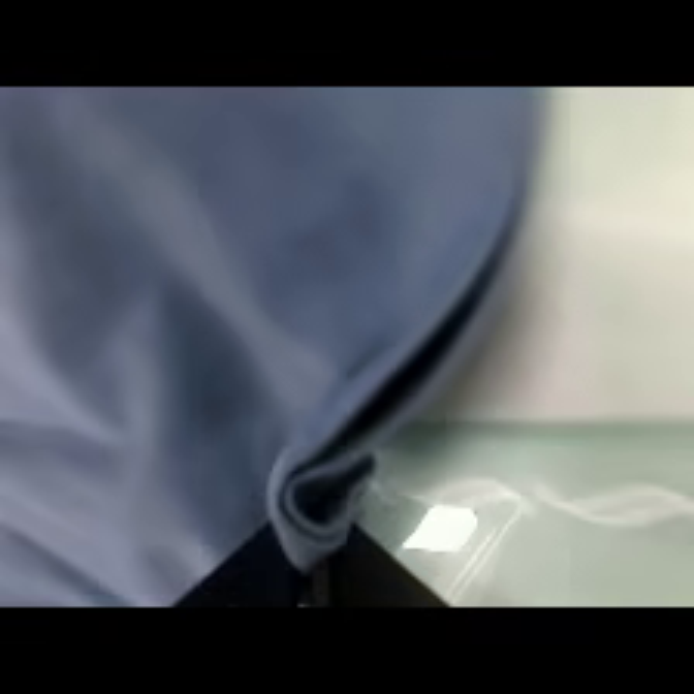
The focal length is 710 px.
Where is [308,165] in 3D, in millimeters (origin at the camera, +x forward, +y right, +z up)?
(149, 1, 46)

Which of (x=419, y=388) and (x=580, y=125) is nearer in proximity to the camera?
(x=580, y=125)

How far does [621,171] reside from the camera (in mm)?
116

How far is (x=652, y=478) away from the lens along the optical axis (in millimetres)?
140

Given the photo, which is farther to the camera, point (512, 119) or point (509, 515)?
point (509, 515)

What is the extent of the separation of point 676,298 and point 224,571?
0.326ft

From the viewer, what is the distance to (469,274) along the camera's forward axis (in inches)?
5.50

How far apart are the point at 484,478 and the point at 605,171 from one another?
7.5 cm

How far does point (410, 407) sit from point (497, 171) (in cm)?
5.8

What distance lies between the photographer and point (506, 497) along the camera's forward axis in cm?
16.4

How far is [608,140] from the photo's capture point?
0.12 meters

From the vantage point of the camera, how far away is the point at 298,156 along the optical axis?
0.15 meters

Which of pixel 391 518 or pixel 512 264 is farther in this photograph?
pixel 391 518

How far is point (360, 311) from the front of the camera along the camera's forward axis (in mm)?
157

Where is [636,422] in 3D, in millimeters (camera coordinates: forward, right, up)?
(136, 64, -7)

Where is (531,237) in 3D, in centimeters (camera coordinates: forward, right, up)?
(13.1, 4.2, 2.7)

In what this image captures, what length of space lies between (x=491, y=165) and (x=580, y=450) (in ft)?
0.20

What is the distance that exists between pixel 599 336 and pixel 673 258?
19 mm

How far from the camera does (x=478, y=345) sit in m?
0.15

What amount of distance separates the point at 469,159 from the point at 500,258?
0.02 metres

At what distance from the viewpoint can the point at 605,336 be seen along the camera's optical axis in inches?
5.16
